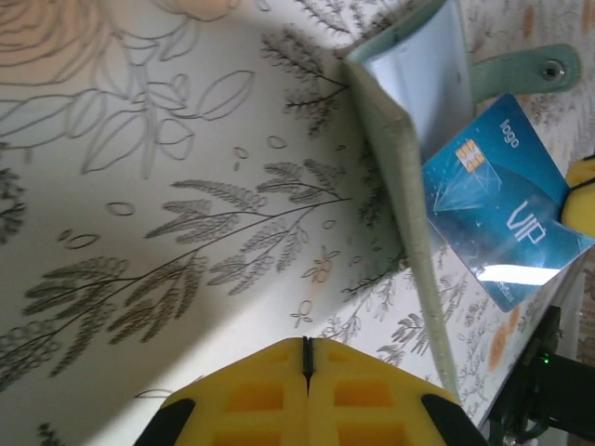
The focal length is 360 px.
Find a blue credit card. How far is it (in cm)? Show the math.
Position in the image: (496, 190)
Edge pixels: (452, 248), (554, 165)
Span in the image = √((554 − 452)² + (248 − 165)²) = 132 px
Physical span ≈ 5.4 cm
Distance = focal length × physical span / span in the image = 360 × 5.4 / 132 = 14.7 cm
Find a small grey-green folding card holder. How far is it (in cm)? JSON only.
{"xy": [418, 85], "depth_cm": 14.9}
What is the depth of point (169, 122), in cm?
8.5
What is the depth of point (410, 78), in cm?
14.4
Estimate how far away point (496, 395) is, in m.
0.327
